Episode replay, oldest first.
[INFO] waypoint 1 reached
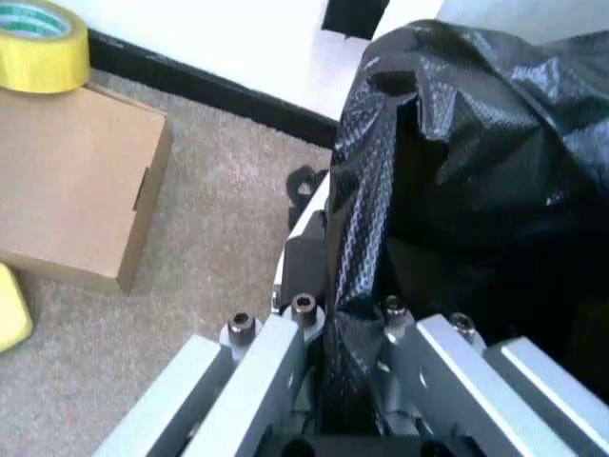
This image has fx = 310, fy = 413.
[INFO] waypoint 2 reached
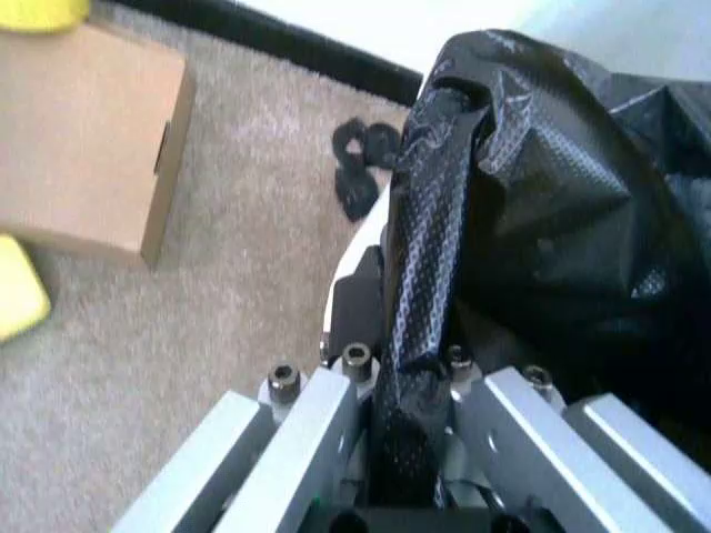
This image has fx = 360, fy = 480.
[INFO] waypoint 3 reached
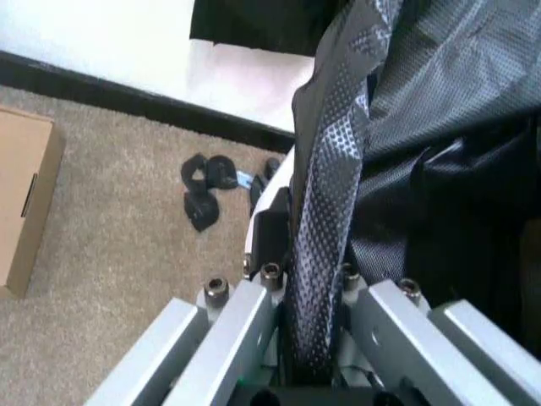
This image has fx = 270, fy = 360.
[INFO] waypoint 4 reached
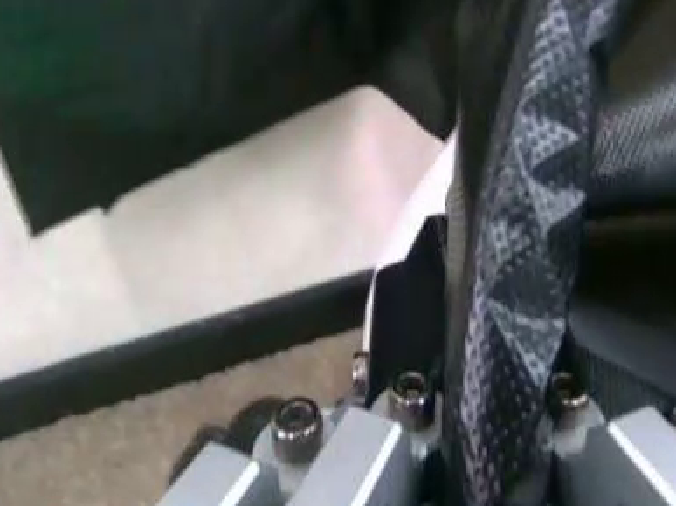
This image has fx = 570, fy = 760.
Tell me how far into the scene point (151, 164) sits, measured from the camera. 33.2 cm.
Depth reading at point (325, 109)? 42.9 cm.
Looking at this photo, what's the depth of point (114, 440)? 50.7 cm.
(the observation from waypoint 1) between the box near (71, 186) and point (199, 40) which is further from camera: Point (199, 40).
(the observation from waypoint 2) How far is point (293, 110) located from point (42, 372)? 36.4 cm.
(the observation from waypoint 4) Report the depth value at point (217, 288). 49.3 cm.
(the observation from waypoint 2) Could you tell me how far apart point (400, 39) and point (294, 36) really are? 14.3 cm.
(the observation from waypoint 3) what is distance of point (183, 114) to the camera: 52.7 cm.
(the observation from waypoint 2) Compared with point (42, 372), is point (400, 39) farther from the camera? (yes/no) Yes.
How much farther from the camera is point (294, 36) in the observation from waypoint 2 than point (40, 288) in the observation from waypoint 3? 12.2 cm.
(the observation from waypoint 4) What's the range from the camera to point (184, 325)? 50.5 cm.
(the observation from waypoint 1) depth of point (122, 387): 35.1 cm.
